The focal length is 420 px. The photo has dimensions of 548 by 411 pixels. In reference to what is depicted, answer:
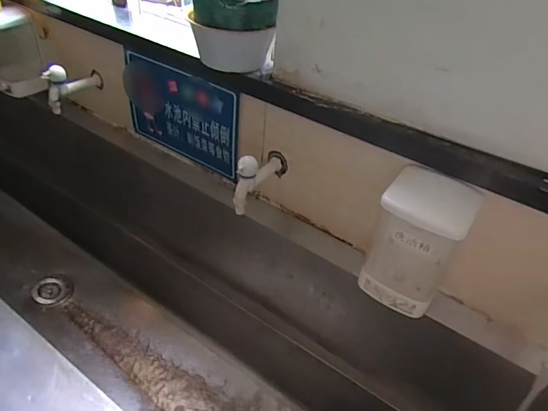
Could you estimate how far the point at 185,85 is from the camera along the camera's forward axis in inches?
31.69

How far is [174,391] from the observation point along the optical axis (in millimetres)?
988

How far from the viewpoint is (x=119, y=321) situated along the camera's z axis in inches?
45.10

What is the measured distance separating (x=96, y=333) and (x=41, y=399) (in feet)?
1.243

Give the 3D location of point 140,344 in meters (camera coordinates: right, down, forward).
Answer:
(-0.343, 0.358, 1.082)

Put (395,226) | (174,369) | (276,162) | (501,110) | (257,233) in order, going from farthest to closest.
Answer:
(174,369) → (257,233) → (276,162) → (395,226) → (501,110)

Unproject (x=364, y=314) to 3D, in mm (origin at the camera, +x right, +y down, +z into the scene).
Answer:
(177, 213, 816)

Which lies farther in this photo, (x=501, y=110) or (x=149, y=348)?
(x=149, y=348)

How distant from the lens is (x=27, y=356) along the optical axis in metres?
0.794

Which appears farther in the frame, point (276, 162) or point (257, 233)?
point (257, 233)

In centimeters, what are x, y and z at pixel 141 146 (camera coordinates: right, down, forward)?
(-30.6, -13.6, 96.8)

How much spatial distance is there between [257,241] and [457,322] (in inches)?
15.54

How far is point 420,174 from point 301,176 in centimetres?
22.8

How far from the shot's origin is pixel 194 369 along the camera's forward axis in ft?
3.409

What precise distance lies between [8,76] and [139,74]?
1.492 feet

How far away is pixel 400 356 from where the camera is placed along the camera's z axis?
80.5 cm

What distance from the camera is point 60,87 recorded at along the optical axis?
88.3 centimetres

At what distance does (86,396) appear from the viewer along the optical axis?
74.6cm

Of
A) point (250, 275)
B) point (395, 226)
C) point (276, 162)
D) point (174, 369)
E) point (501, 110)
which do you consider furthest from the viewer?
point (174, 369)

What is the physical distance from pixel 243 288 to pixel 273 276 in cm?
11.4

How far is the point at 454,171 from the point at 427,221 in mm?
94

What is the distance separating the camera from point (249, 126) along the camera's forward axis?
0.753 meters

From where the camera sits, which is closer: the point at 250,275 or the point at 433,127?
the point at 433,127
